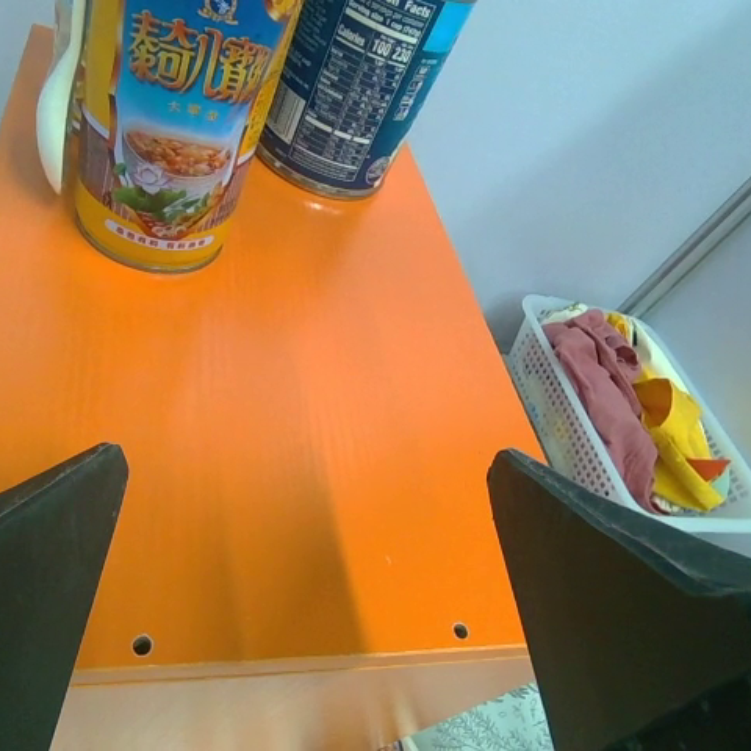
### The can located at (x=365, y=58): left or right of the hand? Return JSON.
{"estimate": "right"}

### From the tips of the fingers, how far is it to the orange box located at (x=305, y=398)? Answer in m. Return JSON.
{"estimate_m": 0.086}

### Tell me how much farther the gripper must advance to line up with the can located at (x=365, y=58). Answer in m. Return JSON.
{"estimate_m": 0.207}

